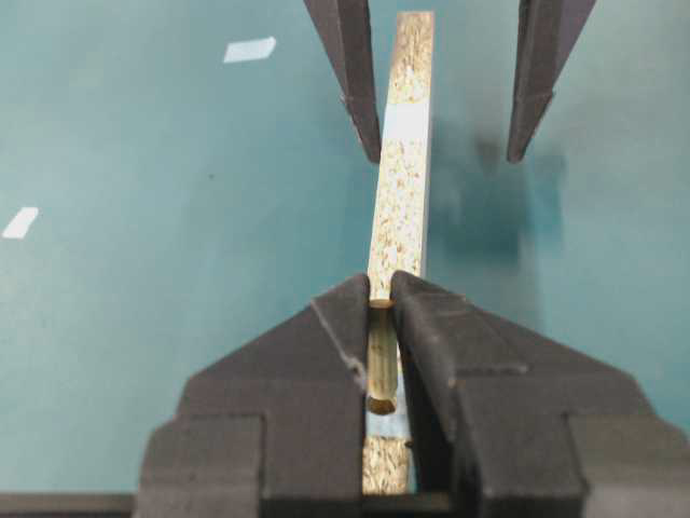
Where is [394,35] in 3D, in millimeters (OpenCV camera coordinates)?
(28, -121, 363)

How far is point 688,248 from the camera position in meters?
0.244

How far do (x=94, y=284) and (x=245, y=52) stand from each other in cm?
16.6

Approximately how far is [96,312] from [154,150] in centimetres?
9.6

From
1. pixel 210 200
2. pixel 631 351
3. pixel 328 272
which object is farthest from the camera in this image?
pixel 210 200

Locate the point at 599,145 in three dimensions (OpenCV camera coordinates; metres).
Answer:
(0.106, -0.050, 0.287)

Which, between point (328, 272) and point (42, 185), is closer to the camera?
point (328, 272)

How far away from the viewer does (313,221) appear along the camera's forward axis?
0.282 meters

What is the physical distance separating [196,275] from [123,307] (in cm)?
3.0

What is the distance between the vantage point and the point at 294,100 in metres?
0.341

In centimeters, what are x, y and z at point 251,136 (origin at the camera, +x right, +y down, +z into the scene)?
(-4.1, -6.1, 32.6)

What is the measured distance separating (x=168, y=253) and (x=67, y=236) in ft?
0.162

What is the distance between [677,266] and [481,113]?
0.112 metres

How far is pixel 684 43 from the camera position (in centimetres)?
32.8

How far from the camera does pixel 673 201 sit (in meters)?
0.261

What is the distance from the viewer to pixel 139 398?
9.28 inches

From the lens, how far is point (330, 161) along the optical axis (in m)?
0.306

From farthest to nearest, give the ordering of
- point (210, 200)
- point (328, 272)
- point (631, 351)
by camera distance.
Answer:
1. point (210, 200)
2. point (328, 272)
3. point (631, 351)

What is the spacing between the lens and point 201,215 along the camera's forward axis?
11.56 inches

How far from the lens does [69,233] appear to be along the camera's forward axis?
0.974 feet

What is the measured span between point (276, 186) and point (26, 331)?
0.374 ft

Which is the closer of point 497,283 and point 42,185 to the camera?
point 497,283

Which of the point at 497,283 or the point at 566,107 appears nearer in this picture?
the point at 497,283
